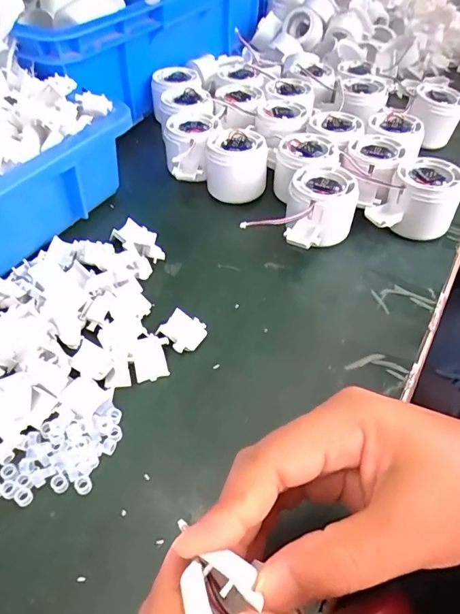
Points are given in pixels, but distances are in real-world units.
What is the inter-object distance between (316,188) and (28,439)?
285 mm

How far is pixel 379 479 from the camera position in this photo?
0.179 m

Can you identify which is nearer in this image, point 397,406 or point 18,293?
point 397,406

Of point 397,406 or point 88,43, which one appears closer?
point 397,406

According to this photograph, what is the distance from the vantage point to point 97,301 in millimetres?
338

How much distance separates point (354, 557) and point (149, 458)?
0.490ft

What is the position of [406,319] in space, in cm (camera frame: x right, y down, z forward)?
(13.3, 0.9, 34.7)

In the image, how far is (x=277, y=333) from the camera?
0.343m

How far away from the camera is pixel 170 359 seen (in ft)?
1.046

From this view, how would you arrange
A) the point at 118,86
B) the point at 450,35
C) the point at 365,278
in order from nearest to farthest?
the point at 365,278 < the point at 118,86 < the point at 450,35

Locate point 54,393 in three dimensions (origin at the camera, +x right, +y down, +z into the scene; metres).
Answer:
(-0.111, 0.055, 0.292)

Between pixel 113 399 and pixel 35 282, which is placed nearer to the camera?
pixel 113 399

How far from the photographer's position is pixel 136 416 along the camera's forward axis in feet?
0.962

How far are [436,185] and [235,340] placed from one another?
0.214 m

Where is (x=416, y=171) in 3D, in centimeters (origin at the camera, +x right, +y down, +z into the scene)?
(16.1, -11.7, 40.0)

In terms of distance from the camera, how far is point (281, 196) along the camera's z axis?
17.78 inches

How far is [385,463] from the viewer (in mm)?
177

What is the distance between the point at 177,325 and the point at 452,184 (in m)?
0.258

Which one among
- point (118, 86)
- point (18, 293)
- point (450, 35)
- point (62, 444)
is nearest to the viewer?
point (62, 444)

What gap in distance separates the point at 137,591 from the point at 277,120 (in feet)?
1.375

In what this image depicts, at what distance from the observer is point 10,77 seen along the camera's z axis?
1.396 ft

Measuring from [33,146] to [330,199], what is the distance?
23.8 centimetres

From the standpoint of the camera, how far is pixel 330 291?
37.5 centimetres
